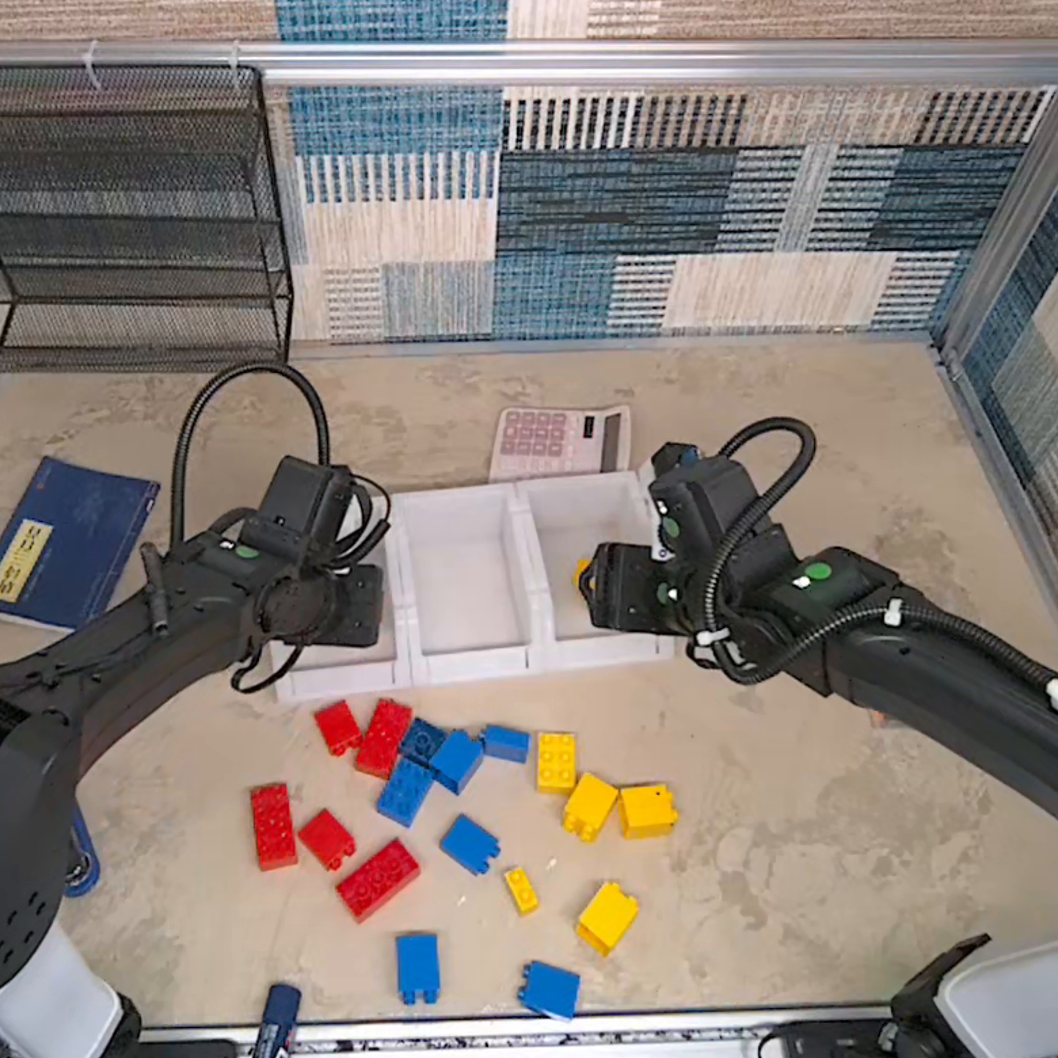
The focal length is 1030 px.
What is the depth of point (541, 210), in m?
1.13
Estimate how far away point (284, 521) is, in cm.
72.5
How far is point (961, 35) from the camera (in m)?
0.97
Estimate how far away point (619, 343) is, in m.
1.26
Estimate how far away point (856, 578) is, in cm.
61.6
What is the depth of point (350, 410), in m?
1.18
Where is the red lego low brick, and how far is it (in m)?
(391, 867), 0.835 m
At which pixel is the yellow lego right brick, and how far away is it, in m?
(647, 811), 0.856 m
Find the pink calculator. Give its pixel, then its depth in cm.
(531, 440), 112.0 cm
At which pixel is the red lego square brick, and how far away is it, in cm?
(339, 729), 91.4 cm
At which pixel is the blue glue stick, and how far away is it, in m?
(284, 1003), 0.783 m
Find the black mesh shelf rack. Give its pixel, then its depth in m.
(86, 219), 1.120 m
